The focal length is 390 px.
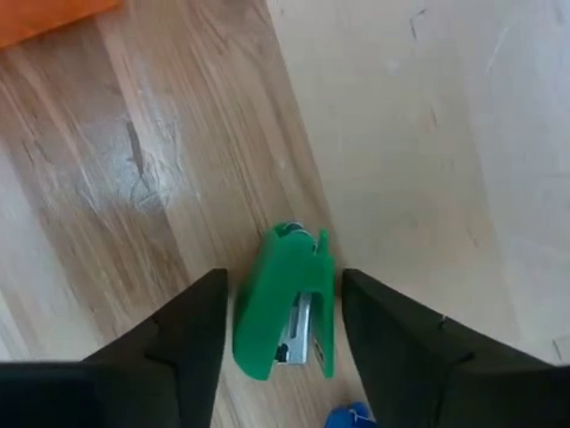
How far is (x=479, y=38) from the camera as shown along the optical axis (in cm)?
10.7

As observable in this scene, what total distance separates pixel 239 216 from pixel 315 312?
34 millimetres

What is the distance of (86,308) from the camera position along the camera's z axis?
0.106 metres

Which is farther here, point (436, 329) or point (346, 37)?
point (346, 37)

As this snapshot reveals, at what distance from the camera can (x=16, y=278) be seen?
10.3cm

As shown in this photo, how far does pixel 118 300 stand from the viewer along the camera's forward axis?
0.350ft

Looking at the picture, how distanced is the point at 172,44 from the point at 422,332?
0.293 feet

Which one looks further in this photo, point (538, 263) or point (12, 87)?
point (538, 263)

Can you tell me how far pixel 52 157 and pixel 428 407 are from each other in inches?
4.12

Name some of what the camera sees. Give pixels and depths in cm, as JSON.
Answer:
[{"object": "small green stapler", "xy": [279, 303], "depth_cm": 9.8}]

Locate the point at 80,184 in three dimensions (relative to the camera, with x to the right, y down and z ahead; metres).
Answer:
(-0.056, -0.008, 0.101)

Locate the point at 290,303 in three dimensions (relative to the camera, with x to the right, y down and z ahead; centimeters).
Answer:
(0.1, 2.3, 9.9)

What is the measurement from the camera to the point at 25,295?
0.104m

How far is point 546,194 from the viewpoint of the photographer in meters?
0.115

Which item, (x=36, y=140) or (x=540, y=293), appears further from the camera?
(x=540, y=293)

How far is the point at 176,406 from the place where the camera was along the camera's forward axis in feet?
0.184

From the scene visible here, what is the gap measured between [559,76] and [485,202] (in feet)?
0.126

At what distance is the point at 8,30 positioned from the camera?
0.087 m
